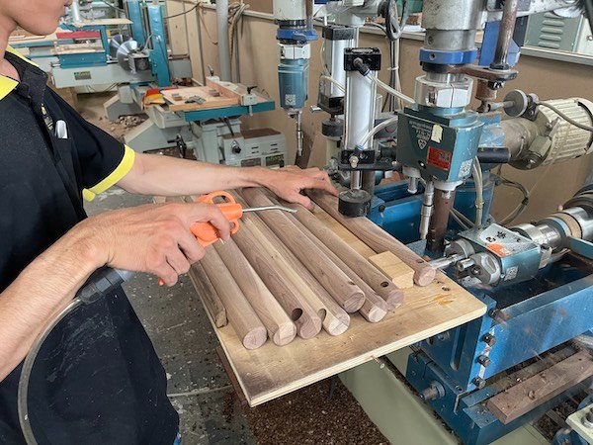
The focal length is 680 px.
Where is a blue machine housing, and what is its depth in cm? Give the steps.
Position in the image: (439, 140)
Edges: (397, 132), (476, 149)
Apparent span = sqrt((476 - 397)^2 + (149 - 132)^2) = 81 px
Actual span: about 12.7 cm
Distance = focal length * actual span / apparent span = 680 * 12.7 / 81 = 106.6 cm
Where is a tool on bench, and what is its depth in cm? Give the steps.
Position in the image: (228, 213)
Edges: (158, 280), (294, 209)
Apparent span = sqrt((294 - 158)^2 + (280 - 209)^2) = 153 px
Actual span: about 24.6 cm
Distance = focal length * actual span / apparent span = 680 * 24.6 / 153 = 109.3 cm
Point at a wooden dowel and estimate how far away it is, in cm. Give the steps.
Position in the image: (299, 276)
Edges: (235, 194), (345, 330)
Apparent span = sqrt((345 - 235)^2 + (330 - 194)^2) = 175 px
Actual span: about 27.9 cm
Distance = focal length * actual span / apparent span = 680 * 27.9 / 175 = 108.4 cm
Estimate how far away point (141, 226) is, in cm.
94.7
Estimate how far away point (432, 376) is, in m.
1.261
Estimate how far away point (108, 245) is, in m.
0.921
